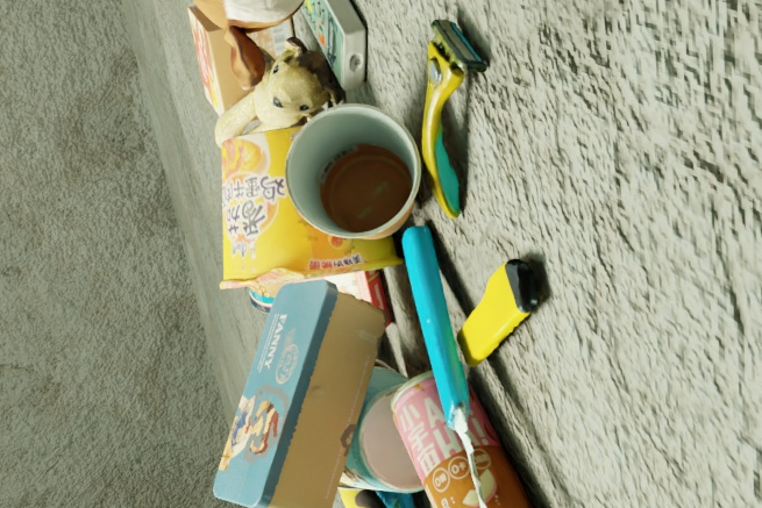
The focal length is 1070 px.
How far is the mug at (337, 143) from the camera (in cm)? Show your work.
Edge pixels: (354, 103), (354, 239)
Actual span across the line of sight ≈ 8.6 cm
Apparent span = 239 − 103 = 136 px
Distance = focal length × actual span / apparent span = 1070 × 8.6 / 136 = 67.7 cm
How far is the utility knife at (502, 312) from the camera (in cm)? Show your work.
Edge pixels: (534, 272), (460, 348)
Actual span across the line of sight ≈ 6.2 cm
Apparent span = √((534 − 460)² + (348 − 272)²) = 106 px
Distance = focal length × actual span / apparent span = 1070 × 6.2 / 106 = 62.6 cm
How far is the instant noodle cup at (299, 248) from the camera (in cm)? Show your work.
Edge pixels: (223, 260), (402, 261)
Actual span across the line of sight ≈ 13.3 cm
Apparent span = √((402 − 223)² + (261 − 260)²) = 179 px
Distance = focal length × actual span / apparent span = 1070 × 13.3 / 179 = 79.5 cm
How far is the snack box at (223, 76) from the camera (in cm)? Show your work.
Edge pixels: (290, 20), (219, 115)
Actual span across the line of sight ≈ 11.0 cm
Apparent span = √((290 − 219)² + (115 − 20)²) = 119 px
Distance = focal length × actual span / apparent span = 1070 × 11.0 / 119 = 98.9 cm
